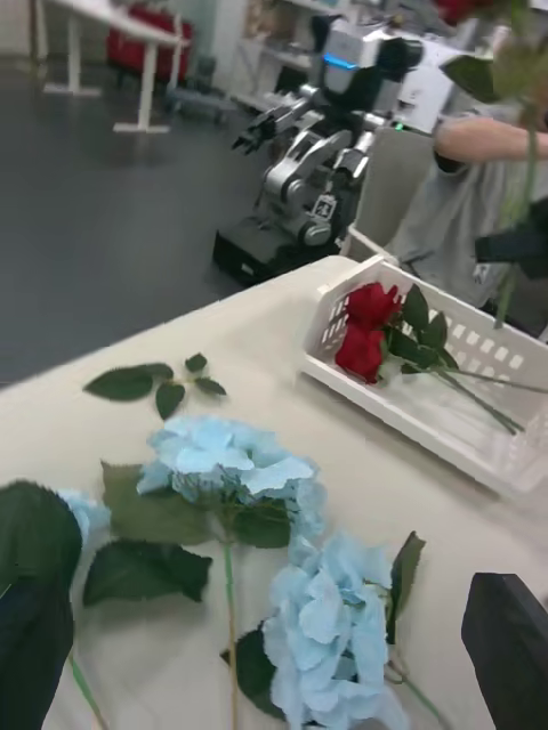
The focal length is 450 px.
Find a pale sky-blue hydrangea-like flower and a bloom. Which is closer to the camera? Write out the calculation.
Pale sky-blue hydrangea-like flower: pixel (325, 637), depth ≈ 28.2 cm
Bloom: pixel (364, 354), depth ≈ 62.9 cm
Comparison: 28.2 < 62.9
Answer: pale sky-blue hydrangea-like flower
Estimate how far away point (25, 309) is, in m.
1.77
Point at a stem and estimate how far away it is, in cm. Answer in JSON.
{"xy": [77, 673], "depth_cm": 29.8}
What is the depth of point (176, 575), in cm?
36.6
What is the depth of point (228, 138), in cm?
483.0
